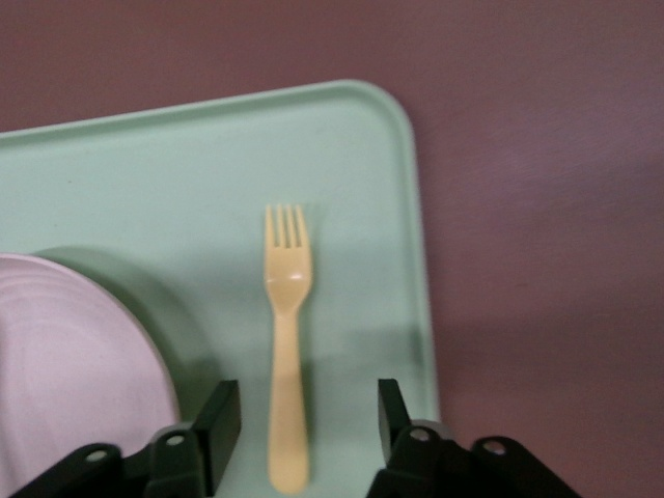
Prompt: I'd like the distance from the camera to the handle at (287, 415). Use a full sentence.
Response: The camera's distance to the handle at (287, 415) comes out to 21.3 centimetres.

Prompt: How far does the plate at (72, 352) lie from the point of view of this shot? Use a full sentence.
Response: From the look of it, the plate at (72, 352) is 23.5 centimetres from the camera.

Prompt: Check: the fork at (287, 302) nearer than 30 centimetres to camera?
Response: yes

Prompt: Work out how far the handle at (287, 415) is from the fork at (287, 302). Use a full sentence.
Response: The segment joining the handle at (287, 415) and the fork at (287, 302) has a length of 6.1 centimetres.

Prompt: Okay, point (233, 407) versus point (276, 34): which one's closer to the camera? Use a full sentence.
Response: Of point (276, 34) and point (233, 407), the one nearer the lens is point (233, 407).

Prompt: Give the depth of point (117, 301) relative to the camera. Use a full sentence.
Response: Measured from the camera, point (117, 301) is 21.7 centimetres away.

Prompt: Using depth, how far is the plate at (72, 352) from point (276, 34)? Use a full sentence.
Response: distance from the plate at (72, 352) to point (276, 34) is roughly 21.7 centimetres

